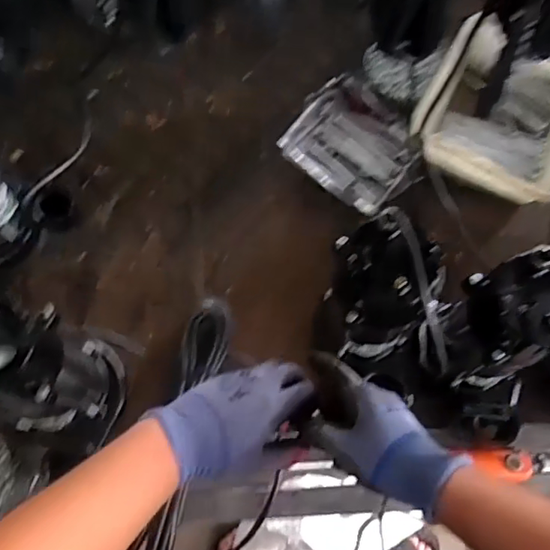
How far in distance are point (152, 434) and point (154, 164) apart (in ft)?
1.548

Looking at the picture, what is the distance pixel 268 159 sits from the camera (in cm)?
81.4

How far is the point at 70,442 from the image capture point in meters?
0.618

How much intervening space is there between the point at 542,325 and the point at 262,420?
255mm

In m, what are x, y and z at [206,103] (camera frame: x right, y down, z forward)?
(-0.105, -0.265, 0.856)

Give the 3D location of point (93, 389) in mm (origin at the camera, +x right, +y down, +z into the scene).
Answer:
(-207, 130, 628)

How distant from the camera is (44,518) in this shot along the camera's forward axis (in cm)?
36.6

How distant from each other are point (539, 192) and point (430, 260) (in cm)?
34.5

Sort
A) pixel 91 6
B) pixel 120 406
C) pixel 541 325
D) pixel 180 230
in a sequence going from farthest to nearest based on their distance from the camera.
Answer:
pixel 91 6 → pixel 180 230 → pixel 120 406 → pixel 541 325

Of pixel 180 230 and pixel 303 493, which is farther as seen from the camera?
pixel 180 230

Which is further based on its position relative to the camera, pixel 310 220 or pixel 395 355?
pixel 310 220

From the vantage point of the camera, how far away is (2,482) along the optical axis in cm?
63.3

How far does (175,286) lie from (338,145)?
312mm

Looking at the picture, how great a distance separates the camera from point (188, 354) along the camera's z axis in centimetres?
66.6

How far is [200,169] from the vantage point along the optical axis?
815mm

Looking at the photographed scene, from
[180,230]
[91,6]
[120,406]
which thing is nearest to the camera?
[120,406]

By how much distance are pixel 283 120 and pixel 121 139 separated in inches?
9.56

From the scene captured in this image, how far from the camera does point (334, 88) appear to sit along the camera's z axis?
2.709ft

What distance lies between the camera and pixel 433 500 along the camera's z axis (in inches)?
16.72

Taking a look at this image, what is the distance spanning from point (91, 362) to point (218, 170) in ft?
1.104

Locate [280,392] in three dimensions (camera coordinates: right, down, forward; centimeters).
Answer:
(0.5, 11.0, 50.9)

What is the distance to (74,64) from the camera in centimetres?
87.8

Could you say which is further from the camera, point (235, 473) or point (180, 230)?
point (180, 230)
